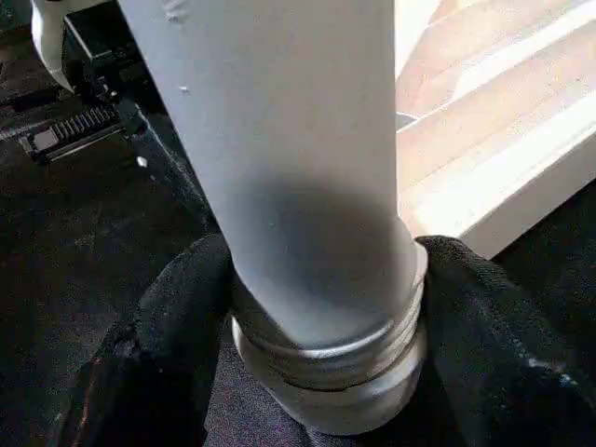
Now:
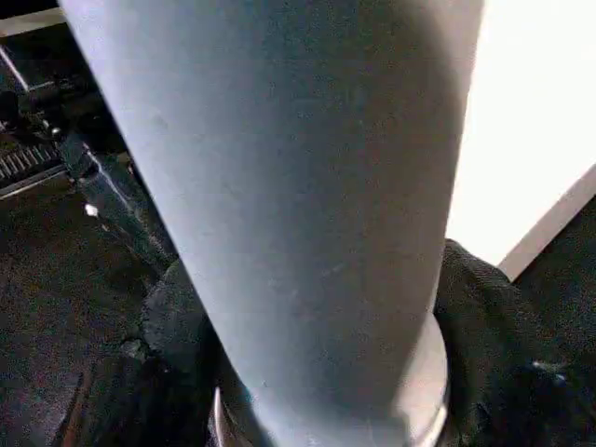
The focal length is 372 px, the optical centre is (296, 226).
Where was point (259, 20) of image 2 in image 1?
out of view
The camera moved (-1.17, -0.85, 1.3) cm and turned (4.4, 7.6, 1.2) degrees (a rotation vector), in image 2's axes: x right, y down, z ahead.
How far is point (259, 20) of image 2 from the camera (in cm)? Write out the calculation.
Same point in image 1: out of view, so can't triangulate
Depth ≈ 3.7 cm
